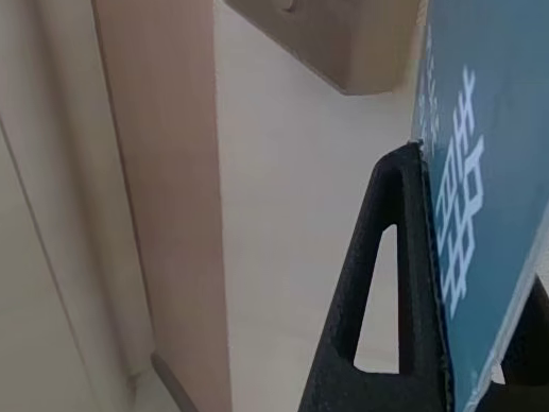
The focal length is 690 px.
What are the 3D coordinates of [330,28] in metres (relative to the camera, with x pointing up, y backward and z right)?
(0.052, -0.200, 0.017)

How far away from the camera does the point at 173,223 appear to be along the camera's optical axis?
74.3 cm

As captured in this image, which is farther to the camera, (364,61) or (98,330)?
(98,330)

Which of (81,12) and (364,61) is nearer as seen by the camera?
(364,61)

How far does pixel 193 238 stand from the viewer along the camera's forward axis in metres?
0.71

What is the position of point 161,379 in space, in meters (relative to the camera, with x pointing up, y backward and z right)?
(-0.265, -1.071, -0.169)

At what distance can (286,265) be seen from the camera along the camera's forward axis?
35.6 cm

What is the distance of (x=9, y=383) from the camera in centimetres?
86.8

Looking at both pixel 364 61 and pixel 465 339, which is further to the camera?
pixel 364 61

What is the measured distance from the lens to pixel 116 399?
1.02 m

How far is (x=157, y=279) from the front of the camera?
906mm

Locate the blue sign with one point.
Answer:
(517, 88)

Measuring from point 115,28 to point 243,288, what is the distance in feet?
1.12

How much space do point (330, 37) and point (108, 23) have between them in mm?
512

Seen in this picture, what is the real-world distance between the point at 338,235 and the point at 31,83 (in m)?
0.44

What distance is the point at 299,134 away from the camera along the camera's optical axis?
286mm

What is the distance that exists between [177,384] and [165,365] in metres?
0.04

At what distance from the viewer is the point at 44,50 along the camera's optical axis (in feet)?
2.10
